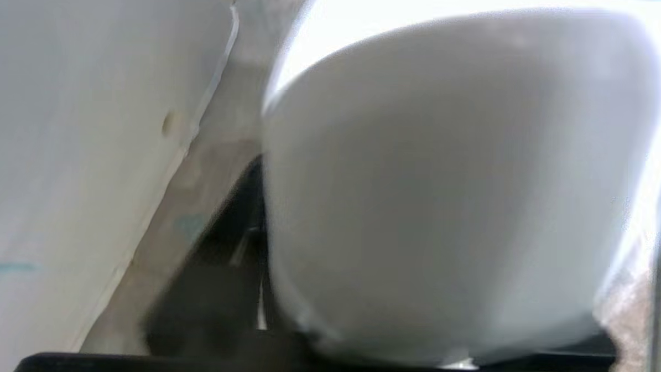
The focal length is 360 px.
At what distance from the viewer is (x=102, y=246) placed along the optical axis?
8.77 inches

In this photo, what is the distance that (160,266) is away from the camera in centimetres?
25.4

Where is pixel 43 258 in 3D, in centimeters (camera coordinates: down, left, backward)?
(3.7, 14.7, -17.9)

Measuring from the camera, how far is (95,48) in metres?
0.17

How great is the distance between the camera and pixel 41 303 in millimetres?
189

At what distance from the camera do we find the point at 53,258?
18.5cm

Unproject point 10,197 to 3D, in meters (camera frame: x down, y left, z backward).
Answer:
(0.005, 0.138, -0.150)

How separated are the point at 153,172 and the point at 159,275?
75 mm

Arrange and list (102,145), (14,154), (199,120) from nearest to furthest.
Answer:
1. (14,154)
2. (102,145)
3. (199,120)

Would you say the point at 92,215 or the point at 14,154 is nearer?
the point at 14,154

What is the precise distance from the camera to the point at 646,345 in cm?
22.3

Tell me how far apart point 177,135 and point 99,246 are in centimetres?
9.4

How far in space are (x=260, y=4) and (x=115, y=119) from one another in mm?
192

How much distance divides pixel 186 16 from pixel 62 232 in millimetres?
152

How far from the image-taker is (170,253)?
258 mm

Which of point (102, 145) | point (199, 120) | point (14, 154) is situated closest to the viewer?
point (14, 154)

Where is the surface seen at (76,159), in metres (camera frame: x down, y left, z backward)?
(-0.013, 0.129, -0.177)

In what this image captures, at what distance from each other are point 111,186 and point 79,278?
0.06 meters

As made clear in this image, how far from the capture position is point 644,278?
0.766 feet

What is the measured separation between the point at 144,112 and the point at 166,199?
76 mm

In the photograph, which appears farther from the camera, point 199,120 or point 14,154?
point 199,120

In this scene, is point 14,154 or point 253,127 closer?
point 14,154

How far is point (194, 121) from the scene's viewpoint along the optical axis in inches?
11.17
